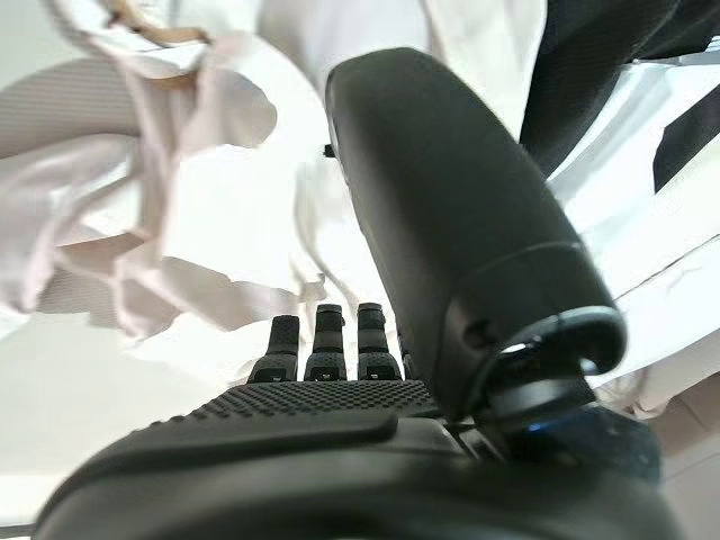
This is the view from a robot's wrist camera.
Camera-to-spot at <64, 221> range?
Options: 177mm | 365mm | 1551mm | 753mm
177mm
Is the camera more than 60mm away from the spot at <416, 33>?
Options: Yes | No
Yes
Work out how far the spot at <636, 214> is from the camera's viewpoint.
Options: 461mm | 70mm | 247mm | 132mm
247mm
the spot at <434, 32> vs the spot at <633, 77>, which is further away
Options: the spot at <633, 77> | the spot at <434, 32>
the spot at <633, 77>
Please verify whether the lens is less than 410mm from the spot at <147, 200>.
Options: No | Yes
Yes
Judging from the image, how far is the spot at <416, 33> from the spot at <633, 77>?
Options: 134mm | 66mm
134mm
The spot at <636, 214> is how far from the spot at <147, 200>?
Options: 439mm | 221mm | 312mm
312mm
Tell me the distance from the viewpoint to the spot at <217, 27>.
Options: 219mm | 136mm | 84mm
136mm
